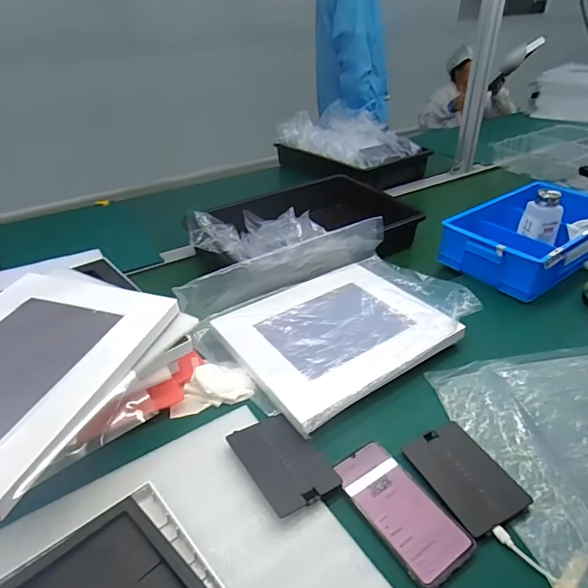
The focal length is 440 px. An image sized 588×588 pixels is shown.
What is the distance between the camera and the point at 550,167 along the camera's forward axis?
125.2cm

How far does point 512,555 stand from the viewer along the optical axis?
415 millimetres

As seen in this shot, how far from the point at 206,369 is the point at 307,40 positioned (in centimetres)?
157.3

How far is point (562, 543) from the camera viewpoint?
41.8 cm

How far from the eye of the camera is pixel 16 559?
40.0 centimetres

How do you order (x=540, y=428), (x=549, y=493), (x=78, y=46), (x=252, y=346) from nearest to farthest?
(x=549, y=493) → (x=540, y=428) → (x=252, y=346) → (x=78, y=46)

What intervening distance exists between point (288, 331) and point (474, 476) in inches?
12.26

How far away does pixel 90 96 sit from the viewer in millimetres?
1705

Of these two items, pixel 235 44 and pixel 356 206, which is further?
pixel 235 44

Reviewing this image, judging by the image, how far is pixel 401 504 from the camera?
45.3cm

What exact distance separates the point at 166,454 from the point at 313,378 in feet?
0.655

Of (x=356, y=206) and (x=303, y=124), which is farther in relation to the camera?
(x=303, y=124)

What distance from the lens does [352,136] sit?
117.7cm

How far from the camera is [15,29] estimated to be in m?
1.531

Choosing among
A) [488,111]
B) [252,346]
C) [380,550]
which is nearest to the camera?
[380,550]

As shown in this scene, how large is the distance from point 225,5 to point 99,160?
78.4 cm

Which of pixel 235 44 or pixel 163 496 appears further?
pixel 235 44

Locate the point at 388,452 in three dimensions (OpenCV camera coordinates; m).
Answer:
(0.109, 0.183, 0.504)

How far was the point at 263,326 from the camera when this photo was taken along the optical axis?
26.40 inches

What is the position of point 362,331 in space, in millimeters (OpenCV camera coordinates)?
(103, 56, 650)

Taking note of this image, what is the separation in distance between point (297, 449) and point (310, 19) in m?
1.704

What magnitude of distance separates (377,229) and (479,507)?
47.9 centimetres

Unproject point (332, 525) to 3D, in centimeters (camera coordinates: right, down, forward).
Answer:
(3.9, 23.3, 44.0)
